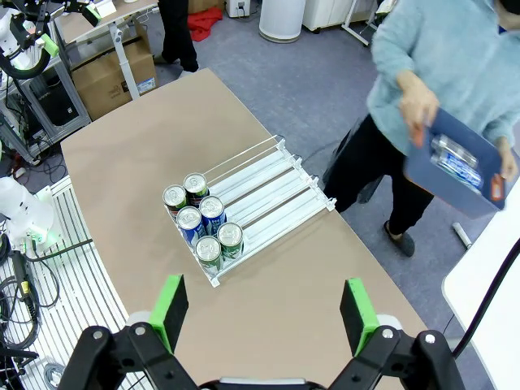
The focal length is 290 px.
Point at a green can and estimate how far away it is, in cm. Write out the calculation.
Pixel: (230, 235)
Edges: (220, 241), (242, 240)
Size in pixels = √((242 − 220)² + (241 − 240)²) = 22 px
True size ≈ 4.5 cm
Depth = focal length × true size / size in pixels = 290 × 4.5 / 22 = 59.3 cm
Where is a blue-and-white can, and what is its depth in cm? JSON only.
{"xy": [188, 217], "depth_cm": 58.8}
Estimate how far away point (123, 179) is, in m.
0.773
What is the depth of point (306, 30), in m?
2.541
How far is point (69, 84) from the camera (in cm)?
144.8
